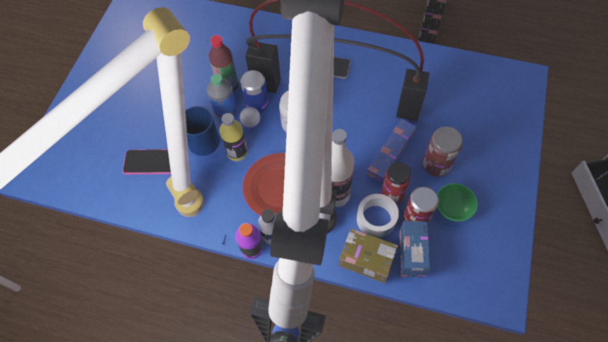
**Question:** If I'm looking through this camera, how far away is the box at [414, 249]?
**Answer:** Roughly 4.0 ft.

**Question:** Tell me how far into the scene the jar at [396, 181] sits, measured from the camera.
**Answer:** Roughly 4.1 ft.

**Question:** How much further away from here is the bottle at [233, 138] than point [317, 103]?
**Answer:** Roughly 2.4 ft.

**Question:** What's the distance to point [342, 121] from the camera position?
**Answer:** Roughly 4.9 ft.

